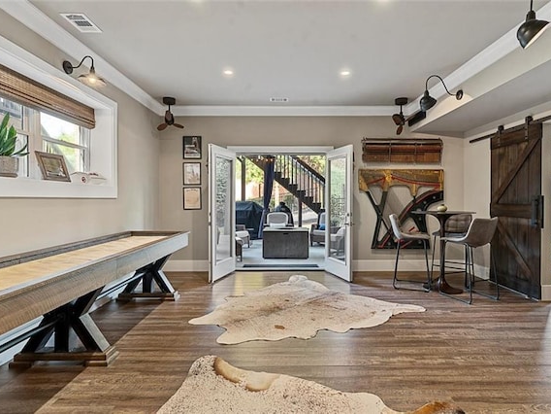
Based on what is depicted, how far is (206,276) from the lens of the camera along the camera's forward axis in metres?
5.53

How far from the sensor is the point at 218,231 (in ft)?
18.0

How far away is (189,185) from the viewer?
19.4 ft

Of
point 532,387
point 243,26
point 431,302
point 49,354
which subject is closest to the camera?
point 532,387

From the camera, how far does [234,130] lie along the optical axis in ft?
19.4

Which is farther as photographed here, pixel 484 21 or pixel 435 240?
pixel 435 240

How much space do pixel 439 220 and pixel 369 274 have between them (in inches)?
58.1

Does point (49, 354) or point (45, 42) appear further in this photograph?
point (45, 42)

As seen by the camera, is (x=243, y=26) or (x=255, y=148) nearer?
(x=243, y=26)

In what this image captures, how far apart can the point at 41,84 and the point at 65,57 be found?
1.28 feet

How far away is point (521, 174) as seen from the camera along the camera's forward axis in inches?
172

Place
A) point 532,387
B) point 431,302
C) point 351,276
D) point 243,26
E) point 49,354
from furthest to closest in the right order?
point 351,276
point 431,302
point 243,26
point 49,354
point 532,387

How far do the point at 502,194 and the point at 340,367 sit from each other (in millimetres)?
3709

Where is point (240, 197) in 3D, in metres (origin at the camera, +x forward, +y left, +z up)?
(12.79, 1.28, 0.34)

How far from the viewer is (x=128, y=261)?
9.42 ft

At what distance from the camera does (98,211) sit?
13.0ft

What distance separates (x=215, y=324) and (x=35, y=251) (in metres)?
1.64

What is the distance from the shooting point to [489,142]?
5.09 meters

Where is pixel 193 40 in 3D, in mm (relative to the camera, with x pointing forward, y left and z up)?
(3393, 788, 1603)

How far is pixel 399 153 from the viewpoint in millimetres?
5804

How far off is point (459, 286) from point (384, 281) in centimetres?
100

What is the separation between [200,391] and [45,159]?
8.25 ft

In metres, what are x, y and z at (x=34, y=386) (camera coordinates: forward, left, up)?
(2.31, 1.57, -1.16)
